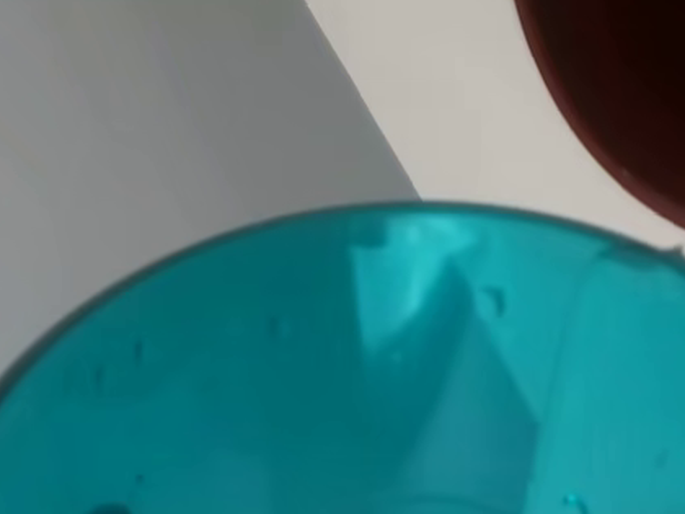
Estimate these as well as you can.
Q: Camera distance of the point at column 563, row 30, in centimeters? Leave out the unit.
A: 15.2
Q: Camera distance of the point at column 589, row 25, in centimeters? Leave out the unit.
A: 15.4
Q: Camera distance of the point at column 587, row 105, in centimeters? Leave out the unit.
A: 15.5
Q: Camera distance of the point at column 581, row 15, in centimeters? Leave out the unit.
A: 15.3
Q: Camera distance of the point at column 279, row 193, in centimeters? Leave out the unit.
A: 45.3
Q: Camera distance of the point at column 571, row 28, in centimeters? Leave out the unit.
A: 15.3
